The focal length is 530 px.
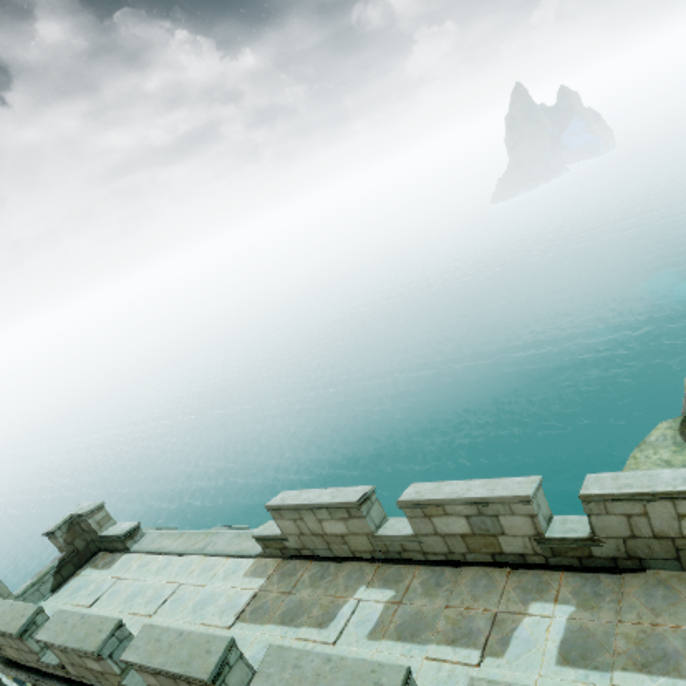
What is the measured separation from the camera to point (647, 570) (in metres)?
6.76

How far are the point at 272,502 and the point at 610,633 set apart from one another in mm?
6651

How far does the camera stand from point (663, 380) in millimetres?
58315

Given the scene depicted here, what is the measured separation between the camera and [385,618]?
326 inches

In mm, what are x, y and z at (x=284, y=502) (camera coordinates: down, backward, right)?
(3256, -10484, -1124)

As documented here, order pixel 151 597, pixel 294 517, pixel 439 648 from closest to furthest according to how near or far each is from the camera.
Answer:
1. pixel 439 648
2. pixel 294 517
3. pixel 151 597

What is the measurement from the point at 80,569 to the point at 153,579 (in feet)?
12.1

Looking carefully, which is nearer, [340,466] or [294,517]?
[294,517]

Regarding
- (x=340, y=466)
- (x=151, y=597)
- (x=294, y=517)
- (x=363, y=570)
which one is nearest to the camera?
(x=363, y=570)

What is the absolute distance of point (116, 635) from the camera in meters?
9.20

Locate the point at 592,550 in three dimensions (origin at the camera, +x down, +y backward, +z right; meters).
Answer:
(3.06, -7.10, 3.64)

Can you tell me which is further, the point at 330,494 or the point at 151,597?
the point at 151,597

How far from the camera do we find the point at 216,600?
35.8ft

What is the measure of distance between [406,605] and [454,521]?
1.63 m

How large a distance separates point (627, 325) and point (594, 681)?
74.4 metres

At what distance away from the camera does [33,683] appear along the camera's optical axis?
12423 mm

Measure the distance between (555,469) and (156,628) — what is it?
5901 cm

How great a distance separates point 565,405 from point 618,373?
7752 millimetres

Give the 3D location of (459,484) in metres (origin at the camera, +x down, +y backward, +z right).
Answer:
(2.41, -8.47, 1.97)

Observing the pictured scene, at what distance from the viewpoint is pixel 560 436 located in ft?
204

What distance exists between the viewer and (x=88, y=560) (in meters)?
15.5

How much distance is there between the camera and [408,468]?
63.1 meters

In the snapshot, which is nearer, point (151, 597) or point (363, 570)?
point (363, 570)
